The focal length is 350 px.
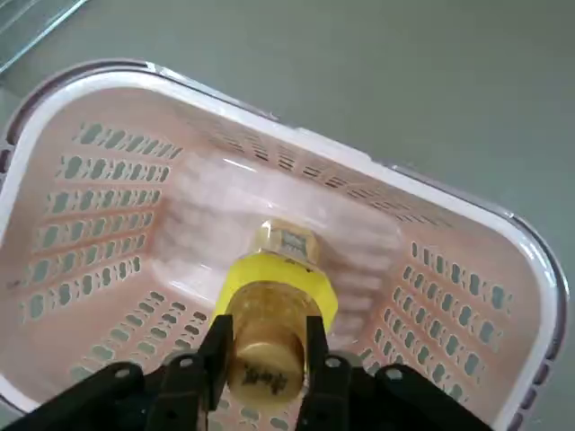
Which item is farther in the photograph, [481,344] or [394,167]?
[481,344]

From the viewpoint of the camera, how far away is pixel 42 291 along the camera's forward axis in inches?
8.08

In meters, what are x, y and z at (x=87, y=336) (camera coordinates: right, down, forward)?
(-0.132, 0.076, 0.226)

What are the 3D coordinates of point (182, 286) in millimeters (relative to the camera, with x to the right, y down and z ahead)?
(-104, 65, 340)

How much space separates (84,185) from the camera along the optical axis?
211 millimetres

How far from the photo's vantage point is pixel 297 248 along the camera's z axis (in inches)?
9.54

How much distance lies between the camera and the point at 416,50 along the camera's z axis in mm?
325

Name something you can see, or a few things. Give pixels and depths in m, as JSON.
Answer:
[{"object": "yellow drink", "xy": [274, 286], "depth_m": 0.169}]

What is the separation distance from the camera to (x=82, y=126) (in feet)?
0.61

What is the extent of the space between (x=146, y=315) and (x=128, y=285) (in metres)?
0.04

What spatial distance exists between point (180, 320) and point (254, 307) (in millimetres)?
163

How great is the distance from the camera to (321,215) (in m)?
0.34

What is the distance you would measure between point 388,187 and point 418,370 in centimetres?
15.9

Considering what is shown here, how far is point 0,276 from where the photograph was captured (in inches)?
6.90

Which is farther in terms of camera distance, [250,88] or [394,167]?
[250,88]

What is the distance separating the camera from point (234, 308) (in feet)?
0.53

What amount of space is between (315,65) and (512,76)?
187 mm

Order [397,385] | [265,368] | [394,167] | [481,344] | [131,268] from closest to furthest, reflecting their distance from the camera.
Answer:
[397,385] < [265,368] < [394,167] < [481,344] < [131,268]
